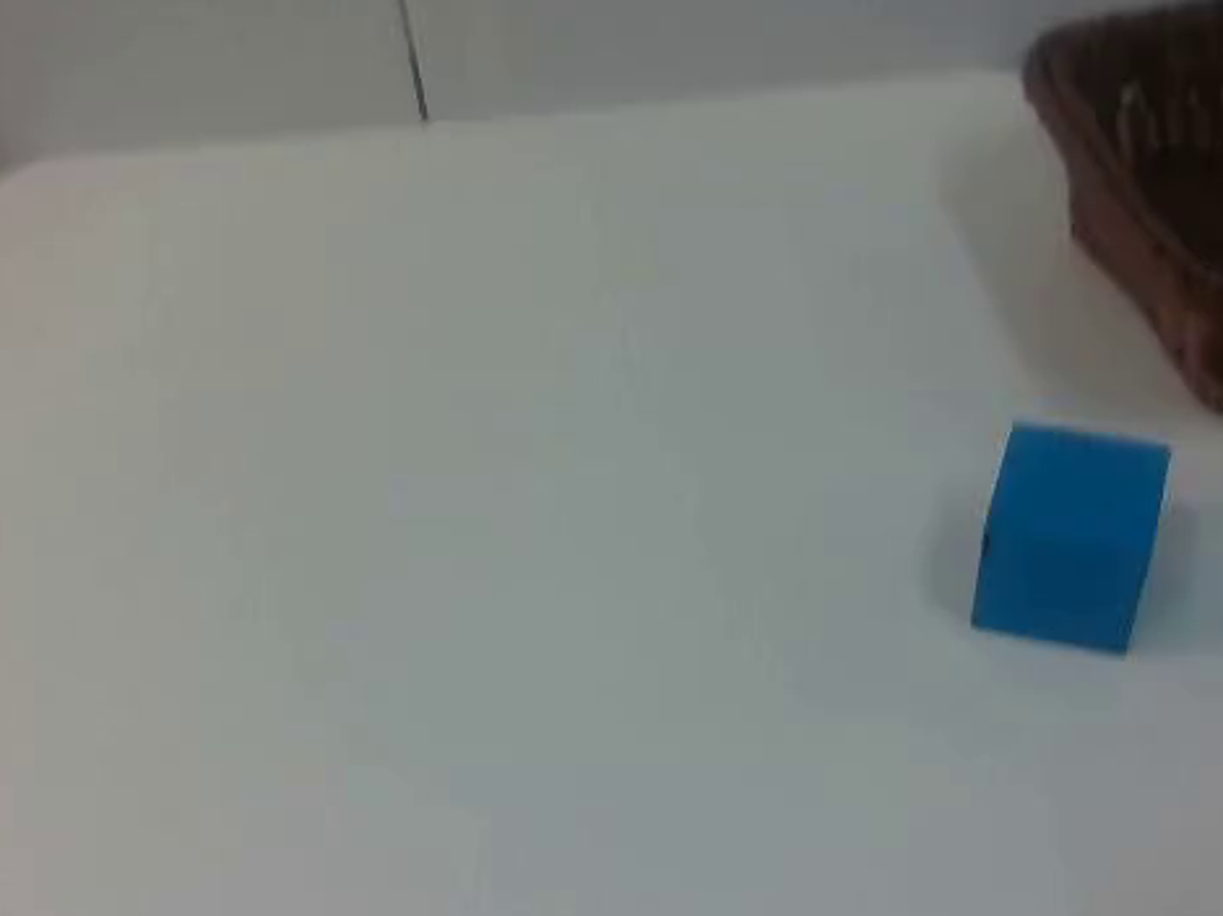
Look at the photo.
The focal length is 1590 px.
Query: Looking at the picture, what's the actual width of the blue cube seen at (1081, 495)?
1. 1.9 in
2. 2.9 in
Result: 1. 1.9 in
